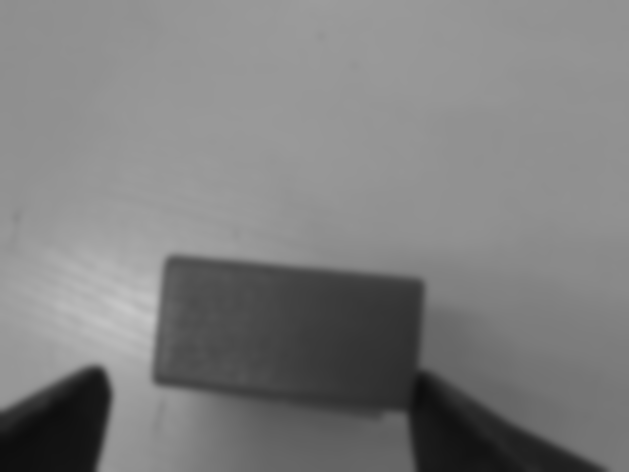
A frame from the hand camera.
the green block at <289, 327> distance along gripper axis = 0.2 inches.
